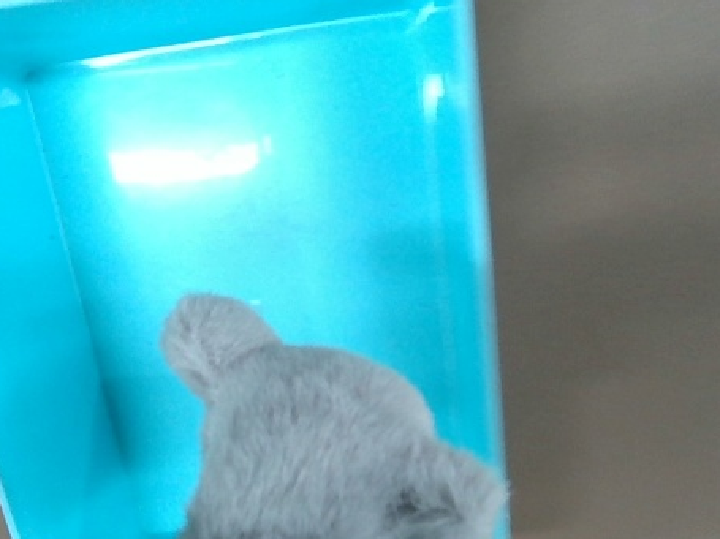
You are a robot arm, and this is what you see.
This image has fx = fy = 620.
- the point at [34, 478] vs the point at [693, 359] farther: The point at [693, 359]
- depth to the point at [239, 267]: 365mm
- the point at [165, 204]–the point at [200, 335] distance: 225mm
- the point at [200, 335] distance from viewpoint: 152mm
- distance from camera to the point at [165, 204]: 358mm
